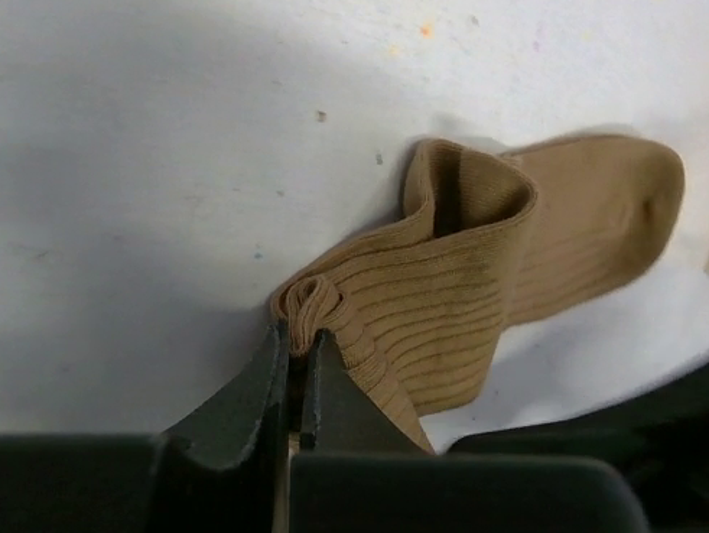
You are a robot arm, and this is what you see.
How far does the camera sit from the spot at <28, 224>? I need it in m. 0.109
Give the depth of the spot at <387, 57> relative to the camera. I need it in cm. 15.8
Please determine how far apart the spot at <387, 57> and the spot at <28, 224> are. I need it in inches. 4.0
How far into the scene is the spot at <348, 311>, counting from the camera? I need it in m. 0.165
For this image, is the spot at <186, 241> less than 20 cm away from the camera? yes
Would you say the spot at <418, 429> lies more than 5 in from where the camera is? yes
